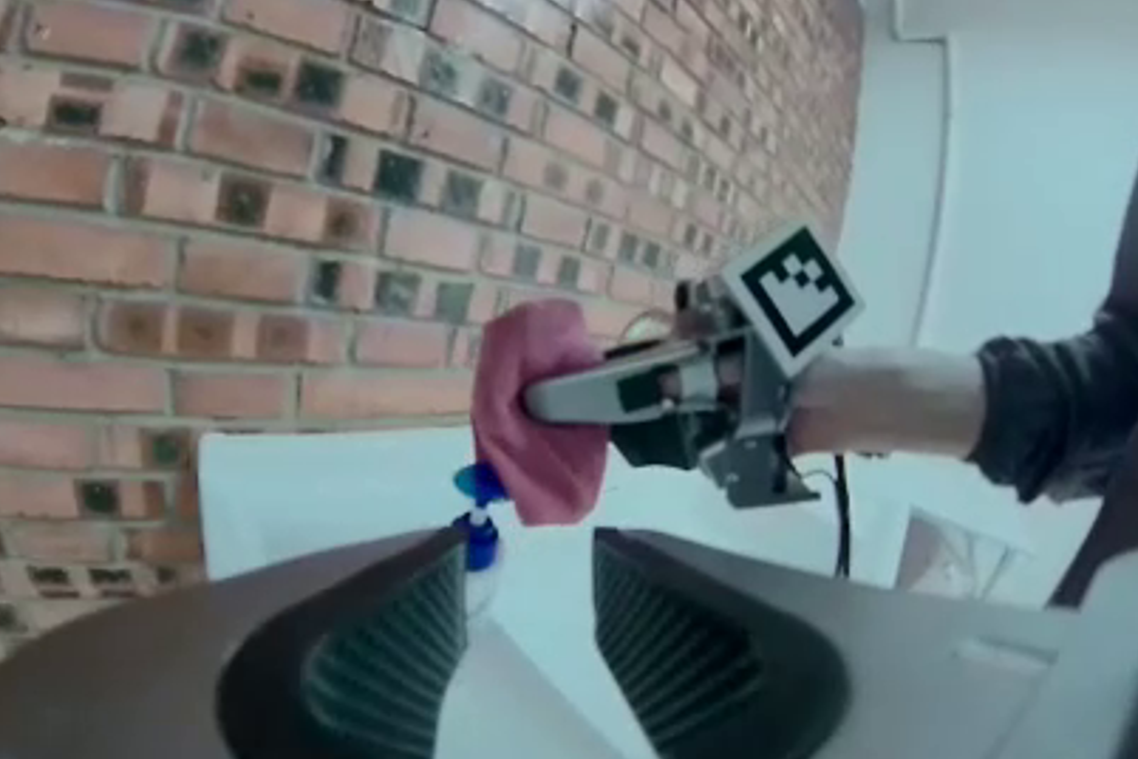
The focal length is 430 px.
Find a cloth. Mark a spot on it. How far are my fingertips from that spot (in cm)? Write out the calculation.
Where the fingertips would meet: at (550, 528), depth ~ 11.0 cm
Cloth: at (530, 423), depth ~ 24.3 cm
Forward = object depth - fingertip depth = 24.3 - 11.0 = 13.3 cm
Right of the fingertips ~ -0.2 cm
Down from the fingertips ~ 0.0 cm
Straight-line distance = sqrt(forward**2 + right**2 + down**2) = sqrt(13.3**2 + (-0.2)**2 + 0.0**2) = 13.3 cm
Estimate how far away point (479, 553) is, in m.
0.223
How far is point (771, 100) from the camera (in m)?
0.886
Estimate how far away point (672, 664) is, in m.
0.070
